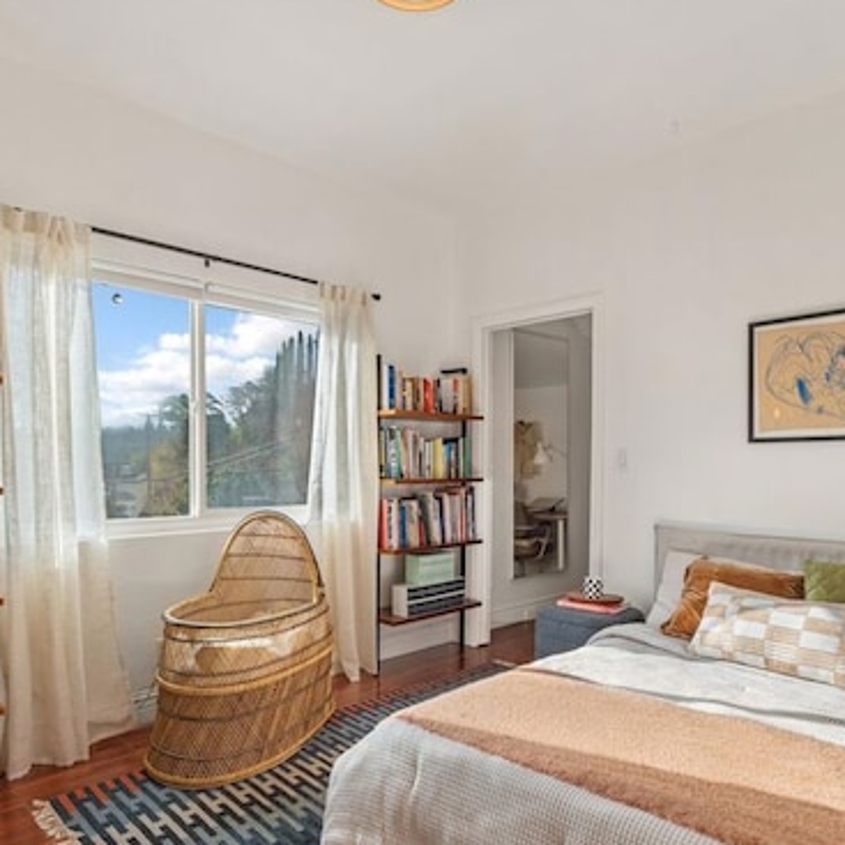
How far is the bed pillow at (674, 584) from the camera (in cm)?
319.5
